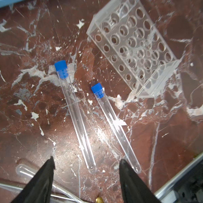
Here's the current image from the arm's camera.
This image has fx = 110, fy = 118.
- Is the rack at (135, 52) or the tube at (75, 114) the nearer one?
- the tube
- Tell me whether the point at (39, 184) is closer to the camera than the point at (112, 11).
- yes
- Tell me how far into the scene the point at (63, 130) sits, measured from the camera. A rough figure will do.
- approx. 6 inches
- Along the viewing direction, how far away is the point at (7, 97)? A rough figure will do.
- approx. 5 inches
